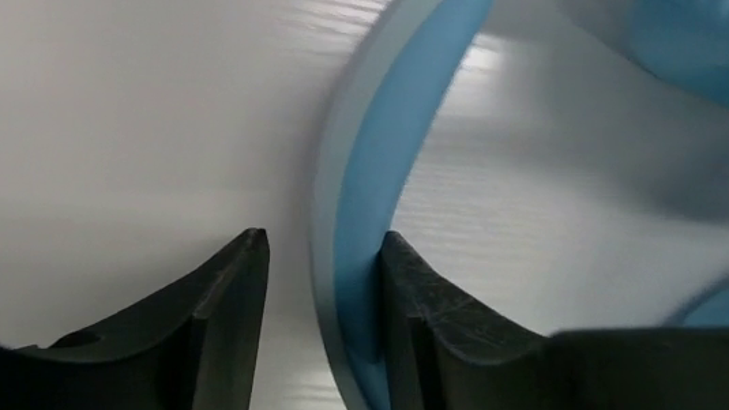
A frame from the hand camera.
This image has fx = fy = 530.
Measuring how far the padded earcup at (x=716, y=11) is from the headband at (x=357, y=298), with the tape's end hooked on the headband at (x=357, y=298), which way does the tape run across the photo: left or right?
right
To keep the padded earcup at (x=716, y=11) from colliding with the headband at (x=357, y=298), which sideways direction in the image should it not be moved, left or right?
left
